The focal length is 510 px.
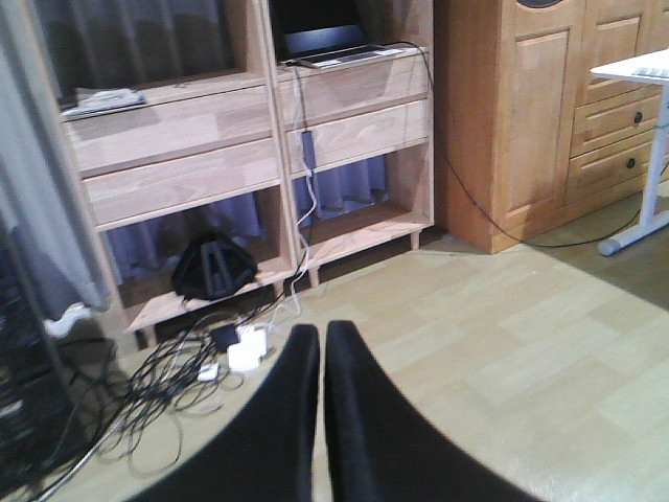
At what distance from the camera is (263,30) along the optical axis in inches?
57.06

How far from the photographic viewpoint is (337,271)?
2013mm

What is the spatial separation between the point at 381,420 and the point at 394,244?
6.896ft

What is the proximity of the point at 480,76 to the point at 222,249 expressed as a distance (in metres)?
1.043

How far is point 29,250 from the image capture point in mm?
1779

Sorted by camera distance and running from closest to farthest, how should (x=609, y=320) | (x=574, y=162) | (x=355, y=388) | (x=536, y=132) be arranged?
(x=355, y=388) < (x=609, y=320) < (x=536, y=132) < (x=574, y=162)

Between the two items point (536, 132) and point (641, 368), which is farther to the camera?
point (536, 132)

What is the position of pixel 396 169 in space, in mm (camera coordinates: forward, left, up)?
(2149, -309, 246)

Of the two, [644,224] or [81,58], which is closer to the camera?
[81,58]

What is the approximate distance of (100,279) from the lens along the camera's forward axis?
1.908m

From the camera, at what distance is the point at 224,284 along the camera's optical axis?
169.2 centimetres

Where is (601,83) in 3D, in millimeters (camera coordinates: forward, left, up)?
(1964, -1049, 550)

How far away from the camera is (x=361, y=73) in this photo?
1647 mm

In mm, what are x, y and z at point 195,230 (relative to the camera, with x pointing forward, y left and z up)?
(1957, 477, -5)

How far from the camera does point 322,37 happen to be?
1738 mm

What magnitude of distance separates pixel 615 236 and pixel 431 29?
1.028 metres

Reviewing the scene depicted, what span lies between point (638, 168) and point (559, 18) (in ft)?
3.014

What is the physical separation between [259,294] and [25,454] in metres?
0.860

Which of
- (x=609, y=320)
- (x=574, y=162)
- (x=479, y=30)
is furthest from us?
(x=574, y=162)

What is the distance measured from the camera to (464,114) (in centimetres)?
187.6

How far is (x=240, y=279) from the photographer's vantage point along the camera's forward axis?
173.0 centimetres

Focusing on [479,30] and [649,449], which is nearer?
[649,449]

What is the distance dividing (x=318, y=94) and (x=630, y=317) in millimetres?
1161
